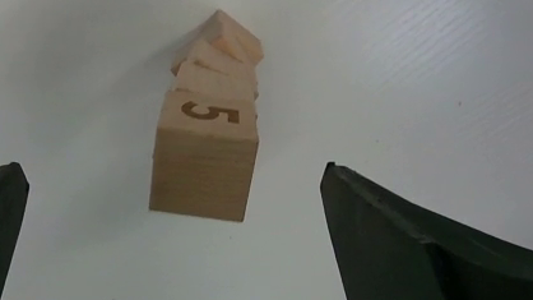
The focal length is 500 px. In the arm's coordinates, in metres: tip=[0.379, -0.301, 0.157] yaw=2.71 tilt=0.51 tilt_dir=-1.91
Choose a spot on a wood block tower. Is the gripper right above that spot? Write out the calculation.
Wood block tower: pixel (207, 161)
Where the gripper would land: (172, 166)
Gap right in the image ≈ 0.011 m
Gap up in the image ≈ 0.003 m
Image right, in the arm's axes = (cos(yaw), sin(yaw)) = (cos(2.71), sin(2.71)) = (-0.908, 0.418)
Image up, in the arm's axes = (-sin(yaw), cos(yaw)) = (-0.418, -0.908)
Move = gap right · image right + gap up · image up = 0.011 · (-0.908, 0.418) + 0.003 · (-0.418, -0.908) = (-0.011, 0.002) m
New position = tip + move = (0.379, -0.301) + (-0.011, 0.002) = (0.368, -0.299) m
Length of the move = √((-0.011)² + 0.002²) = 0.011 m
Lined up (within 0.02 m)? 0.011 < 0.02, so yes
